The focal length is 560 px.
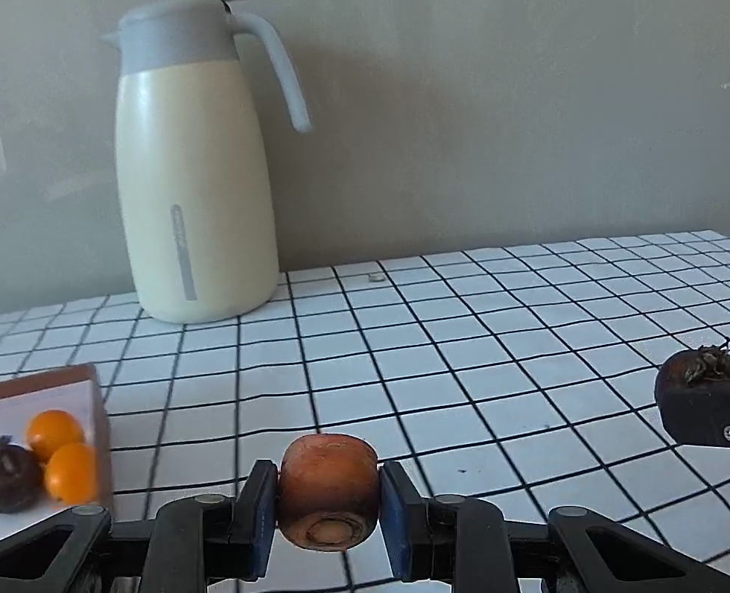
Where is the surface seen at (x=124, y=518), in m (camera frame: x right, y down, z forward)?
(-0.119, 0.110, 0.243)

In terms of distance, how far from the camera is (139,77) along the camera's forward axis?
1.289 feet

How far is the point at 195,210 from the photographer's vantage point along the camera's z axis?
0.42m

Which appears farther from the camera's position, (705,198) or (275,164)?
(705,198)

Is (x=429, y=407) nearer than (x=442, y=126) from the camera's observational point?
Yes

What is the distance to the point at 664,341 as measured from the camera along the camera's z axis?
38.6cm

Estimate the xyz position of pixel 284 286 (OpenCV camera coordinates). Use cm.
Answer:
(-7.7, -1.0, 52.7)

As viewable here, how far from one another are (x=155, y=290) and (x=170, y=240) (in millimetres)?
51

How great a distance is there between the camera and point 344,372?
0.37 meters

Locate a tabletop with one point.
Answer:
[516, 341]

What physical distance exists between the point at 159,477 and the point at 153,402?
0.08 meters

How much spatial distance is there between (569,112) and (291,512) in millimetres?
590

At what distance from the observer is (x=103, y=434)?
0.27 meters

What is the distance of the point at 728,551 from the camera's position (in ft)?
0.64

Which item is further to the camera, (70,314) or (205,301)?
(70,314)

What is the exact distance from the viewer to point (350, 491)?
132 mm

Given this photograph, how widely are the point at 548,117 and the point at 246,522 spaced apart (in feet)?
1.95

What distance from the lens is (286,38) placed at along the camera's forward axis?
20.19 inches
